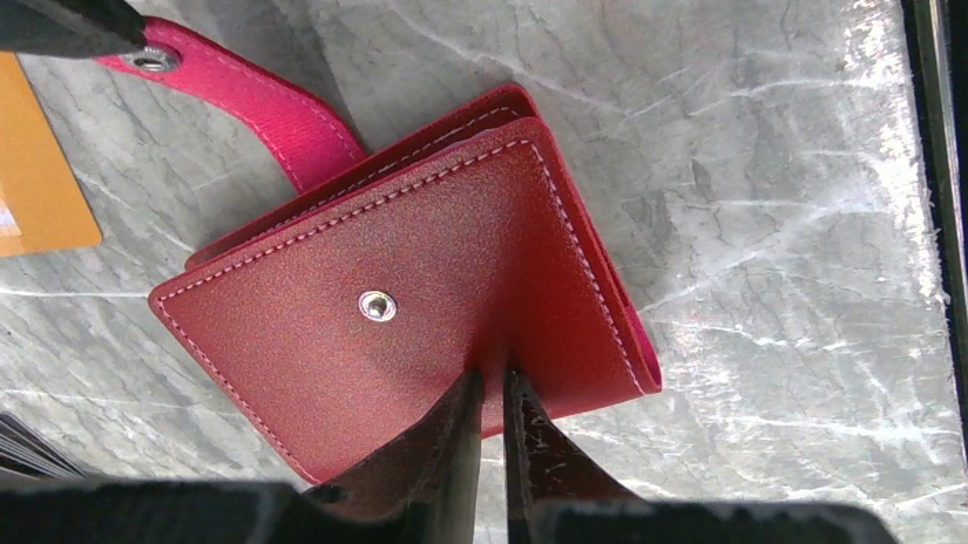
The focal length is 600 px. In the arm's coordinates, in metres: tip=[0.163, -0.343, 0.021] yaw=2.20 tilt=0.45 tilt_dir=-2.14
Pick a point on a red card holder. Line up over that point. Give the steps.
Red card holder: pixel (448, 228)
Going straight down, the gripper lands at: (503, 358)
Gap right in the image ~ -0.007 m
Gap up in the image ~ 0.043 m
Image right, in the arm's axes = (cos(yaw), sin(yaw)) = (cos(2.20), sin(2.20)) = (-0.589, 0.808)
Image up, in the arm's axes = (-sin(yaw), cos(yaw)) = (-0.808, -0.589)
Move = gap right * image right + gap up * image up = -0.007 * (-0.589, 0.808) + 0.043 * (-0.808, -0.589) = (-0.031, -0.031) m
Target = tip + move = (0.163, -0.343) + (-0.031, -0.031) = (0.132, -0.374) m
Length of the move = sqrt((-0.031)**2 + (-0.031)**2) = 0.044 m
Lined up before the move (within 0.02 m)? 0.044 >= 0.02, so no
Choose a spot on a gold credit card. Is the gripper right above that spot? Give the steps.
Gold credit card: pixel (11, 204)
Going straight down, the gripper lands at: (503, 358)
Gap right in the image ~ -0.135 m
Gap up in the image ~ 0.037 m
Image right, in the arm's axes = (cos(yaw), sin(yaw)) = (cos(2.20), sin(2.20)) = (-0.589, 0.808)
Image up, in the arm's axes = (-sin(yaw), cos(yaw)) = (-0.808, -0.589)
Move = gap right * image right + gap up * image up = -0.135 * (-0.589, 0.808) + 0.037 * (-0.808, -0.589) = (0.050, -0.131) m
Target = tip + move = (0.163, -0.343) + (0.050, -0.131) = (0.213, -0.474) m
Length of the move = sqrt(0.050**2 + (-0.131)**2) = 0.140 m
Lined up (within 0.02 m)? 0.140 >= 0.02, so no
